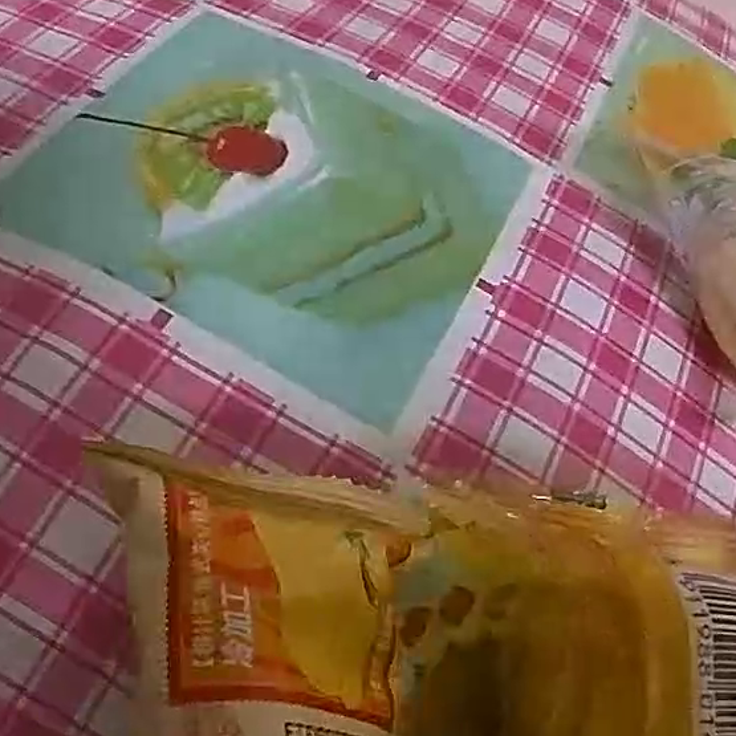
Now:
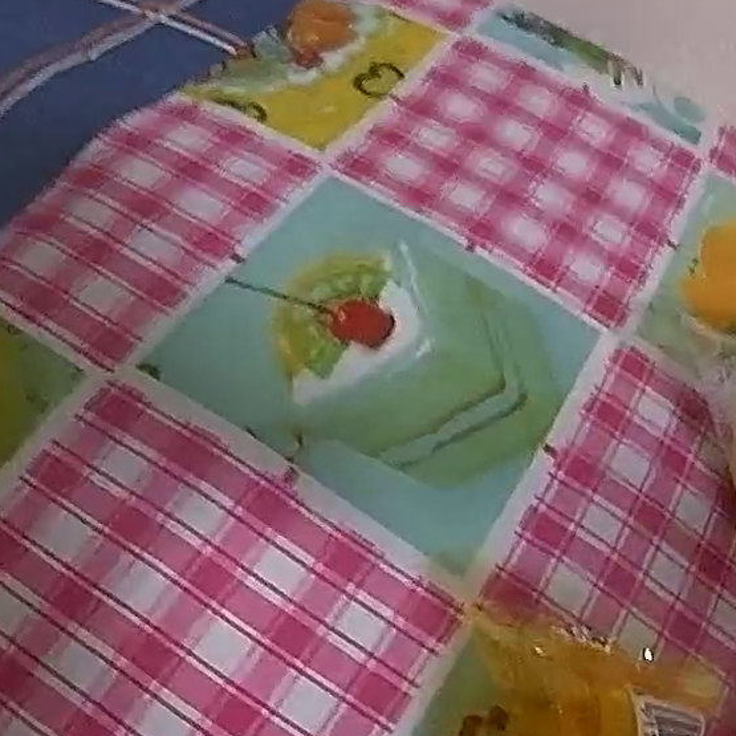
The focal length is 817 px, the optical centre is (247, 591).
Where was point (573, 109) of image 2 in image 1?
out of view
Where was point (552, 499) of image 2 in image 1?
[494, 341]
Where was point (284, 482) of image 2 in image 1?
[152, 326]
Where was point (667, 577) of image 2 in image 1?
[642, 432]
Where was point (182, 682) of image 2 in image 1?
[28, 585]
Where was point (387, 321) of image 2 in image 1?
[277, 148]
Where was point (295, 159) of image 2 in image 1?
out of view
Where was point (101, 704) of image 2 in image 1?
out of view
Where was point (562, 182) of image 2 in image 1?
[476, 18]
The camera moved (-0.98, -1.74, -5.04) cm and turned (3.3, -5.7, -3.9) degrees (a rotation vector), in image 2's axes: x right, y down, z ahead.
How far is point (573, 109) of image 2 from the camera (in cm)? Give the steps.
Match in image 1: out of view, so can't triangulate
Depth by eye: about 28.2 cm
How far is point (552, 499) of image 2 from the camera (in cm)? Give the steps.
Match in image 1: (494, 341)
Lens distortion: too large to triangulate
Depth by eye: about 22.6 cm
